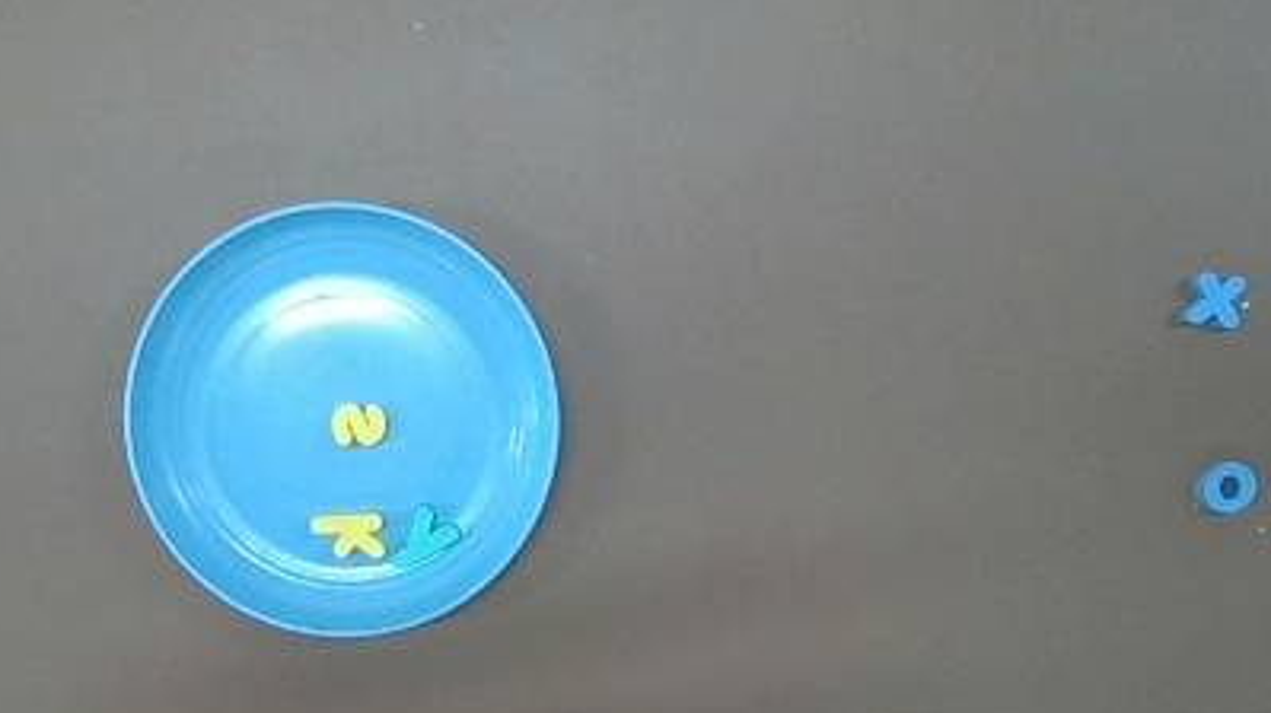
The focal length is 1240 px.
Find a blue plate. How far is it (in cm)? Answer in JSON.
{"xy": [342, 389], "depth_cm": 57.5}
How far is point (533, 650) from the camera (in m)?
0.60
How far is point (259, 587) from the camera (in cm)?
57.9
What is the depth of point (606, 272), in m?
0.57
